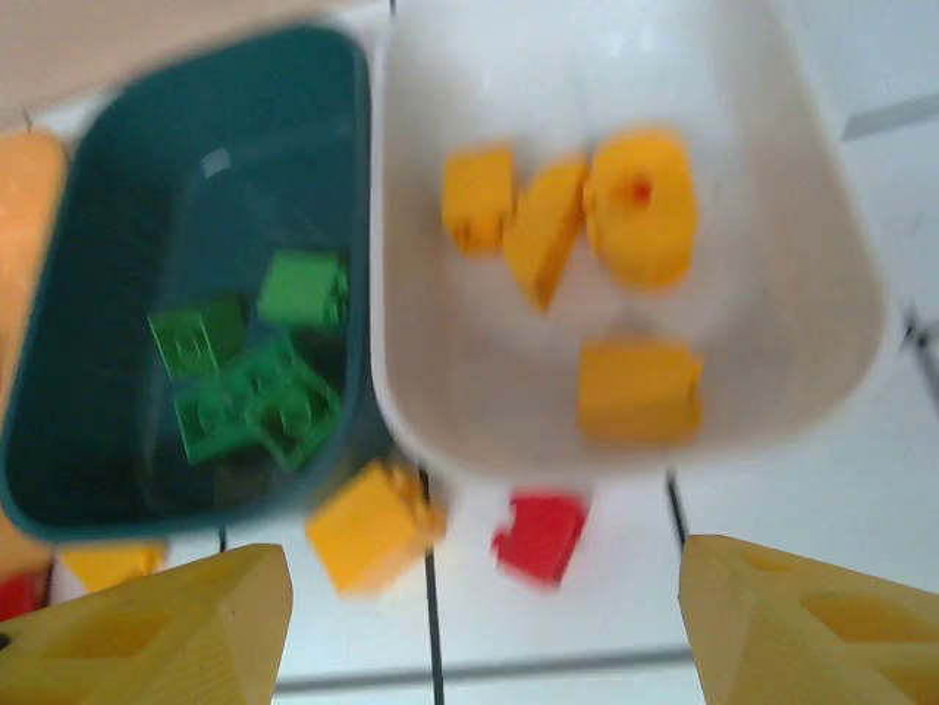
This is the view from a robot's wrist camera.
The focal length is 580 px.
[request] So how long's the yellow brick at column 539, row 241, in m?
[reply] 0.061 metres
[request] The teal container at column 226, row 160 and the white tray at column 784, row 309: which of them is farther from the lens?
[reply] the teal container
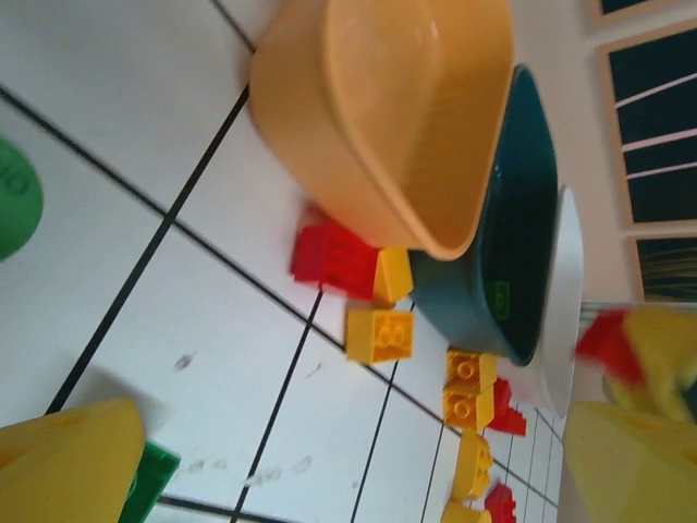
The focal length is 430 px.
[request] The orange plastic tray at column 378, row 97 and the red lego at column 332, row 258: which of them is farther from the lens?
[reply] the orange plastic tray
